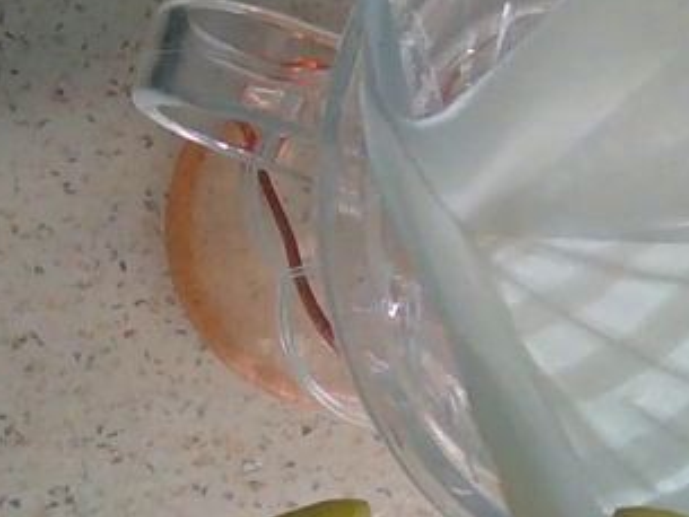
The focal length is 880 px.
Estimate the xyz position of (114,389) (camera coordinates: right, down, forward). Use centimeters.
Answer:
(-6.2, 3.6, 25.3)

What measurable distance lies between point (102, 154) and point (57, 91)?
0.020 metres

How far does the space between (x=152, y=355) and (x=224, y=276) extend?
0.096 feet

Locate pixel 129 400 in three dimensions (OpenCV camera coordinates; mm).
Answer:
(-58, 39, 254)

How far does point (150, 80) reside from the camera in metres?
0.112

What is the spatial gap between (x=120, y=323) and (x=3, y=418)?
3.7cm

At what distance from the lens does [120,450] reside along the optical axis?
10.01 inches

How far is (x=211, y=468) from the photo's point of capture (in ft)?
0.857

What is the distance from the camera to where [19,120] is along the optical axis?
0.804ft

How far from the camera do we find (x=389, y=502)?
10.86 inches

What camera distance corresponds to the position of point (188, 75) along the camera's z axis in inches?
4.36

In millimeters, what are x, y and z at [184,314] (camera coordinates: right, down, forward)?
(-44, 16, 258)

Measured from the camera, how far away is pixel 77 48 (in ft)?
0.815

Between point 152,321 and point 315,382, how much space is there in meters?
0.050

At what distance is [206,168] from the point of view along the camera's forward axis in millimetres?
256

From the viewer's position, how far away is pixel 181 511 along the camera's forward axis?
25.9 cm
